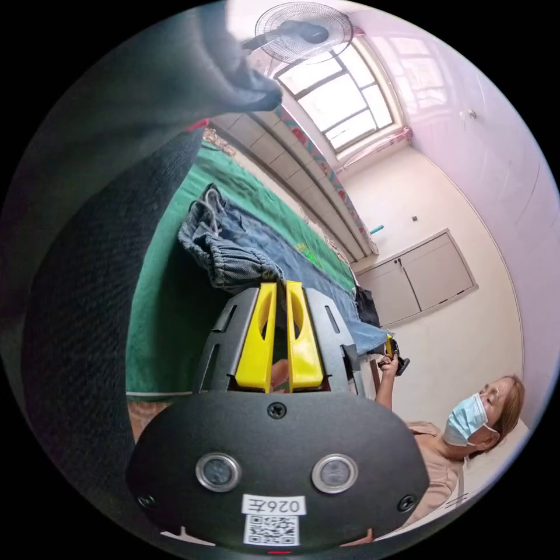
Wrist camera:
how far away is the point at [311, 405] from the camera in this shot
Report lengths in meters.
Looks like 0.048 meters.
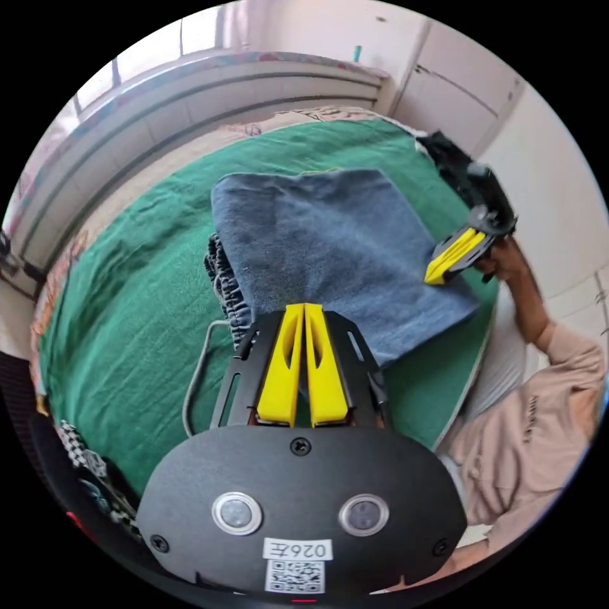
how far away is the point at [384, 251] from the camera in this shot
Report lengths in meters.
Looks like 0.289 meters.
